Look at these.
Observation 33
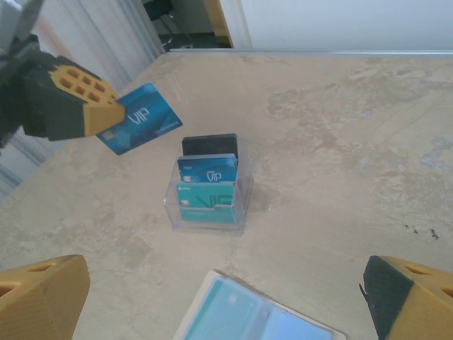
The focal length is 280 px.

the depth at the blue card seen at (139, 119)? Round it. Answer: 27 cm
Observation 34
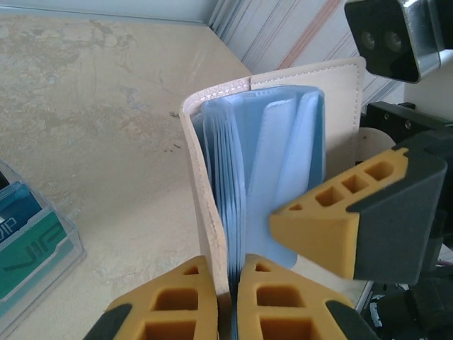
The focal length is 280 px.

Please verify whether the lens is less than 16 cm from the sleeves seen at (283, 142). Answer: yes
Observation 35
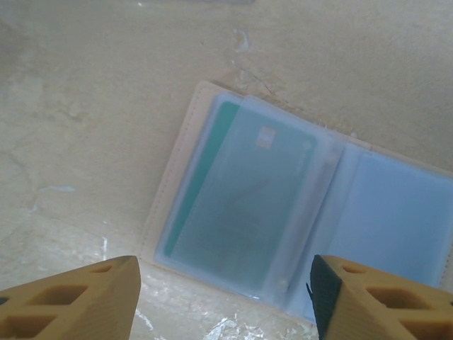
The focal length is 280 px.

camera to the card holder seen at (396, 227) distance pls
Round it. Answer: 15 cm
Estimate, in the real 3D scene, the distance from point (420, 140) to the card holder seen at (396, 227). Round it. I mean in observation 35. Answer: 5 cm
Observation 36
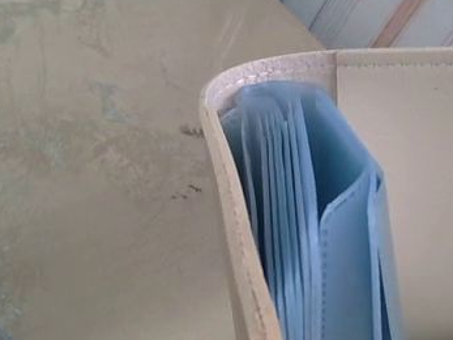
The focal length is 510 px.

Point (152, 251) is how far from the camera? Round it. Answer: 40 cm
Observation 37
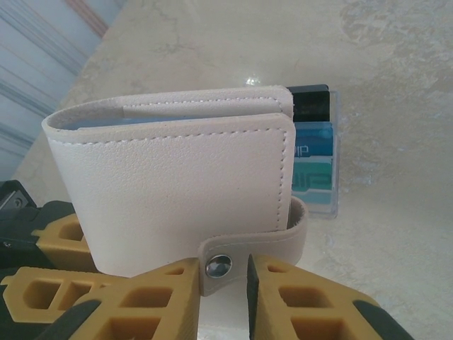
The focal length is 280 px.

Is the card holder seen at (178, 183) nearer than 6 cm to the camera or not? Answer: no
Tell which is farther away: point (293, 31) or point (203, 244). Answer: point (293, 31)
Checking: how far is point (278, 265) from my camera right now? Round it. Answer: 8 cm
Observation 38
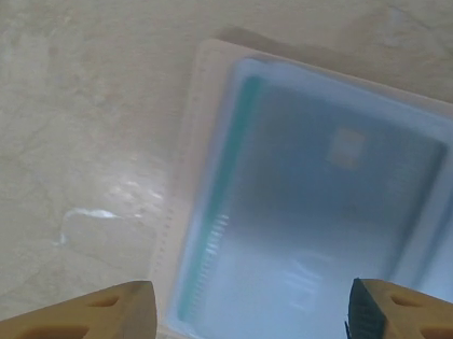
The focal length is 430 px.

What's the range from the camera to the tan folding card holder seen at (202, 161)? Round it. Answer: 15 cm
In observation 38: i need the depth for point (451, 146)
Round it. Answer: 12 cm
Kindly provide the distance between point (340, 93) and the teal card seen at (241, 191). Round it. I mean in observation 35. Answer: 8 cm
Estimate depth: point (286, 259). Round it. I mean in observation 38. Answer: 14 cm
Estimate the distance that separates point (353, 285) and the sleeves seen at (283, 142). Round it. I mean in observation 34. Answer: 46 cm
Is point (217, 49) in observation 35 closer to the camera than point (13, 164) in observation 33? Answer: yes
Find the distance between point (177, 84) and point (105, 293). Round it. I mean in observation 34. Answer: 40 cm
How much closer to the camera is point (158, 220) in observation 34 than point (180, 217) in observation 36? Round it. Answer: 7 cm
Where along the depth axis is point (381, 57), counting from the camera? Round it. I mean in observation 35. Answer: 16 cm
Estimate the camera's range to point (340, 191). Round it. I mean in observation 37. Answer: 30 cm
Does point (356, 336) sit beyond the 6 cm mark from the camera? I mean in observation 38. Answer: yes
